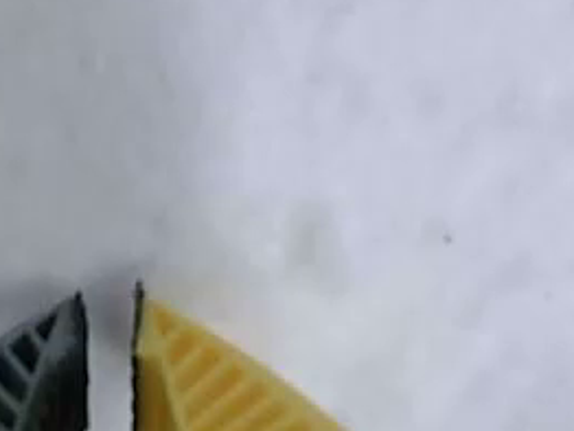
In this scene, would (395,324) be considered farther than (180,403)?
Yes

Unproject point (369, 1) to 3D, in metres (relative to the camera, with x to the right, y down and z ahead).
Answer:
(0.010, -0.026, 0.122)

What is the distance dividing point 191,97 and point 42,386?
0.133 ft

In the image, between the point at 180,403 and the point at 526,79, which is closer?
the point at 180,403

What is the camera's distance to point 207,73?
12.3 centimetres

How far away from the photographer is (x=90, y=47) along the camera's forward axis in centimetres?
12.0

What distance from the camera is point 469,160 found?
12.9 centimetres

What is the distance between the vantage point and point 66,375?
4.45 inches

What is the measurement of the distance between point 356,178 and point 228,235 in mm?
18

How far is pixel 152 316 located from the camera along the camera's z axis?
0.401 feet

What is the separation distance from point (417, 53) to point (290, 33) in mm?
16

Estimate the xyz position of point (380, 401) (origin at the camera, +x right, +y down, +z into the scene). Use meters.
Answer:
(0.012, 0.025, 0.138)

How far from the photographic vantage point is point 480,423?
140 millimetres

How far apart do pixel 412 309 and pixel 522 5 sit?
41mm

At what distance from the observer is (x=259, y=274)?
13.1 centimetres

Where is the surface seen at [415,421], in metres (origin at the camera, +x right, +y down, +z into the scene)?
(0.017, 0.028, 0.139)

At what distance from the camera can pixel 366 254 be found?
0.431 ft

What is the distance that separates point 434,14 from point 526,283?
1.46 inches

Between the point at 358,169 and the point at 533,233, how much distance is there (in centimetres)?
2.4

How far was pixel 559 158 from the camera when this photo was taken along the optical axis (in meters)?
0.130
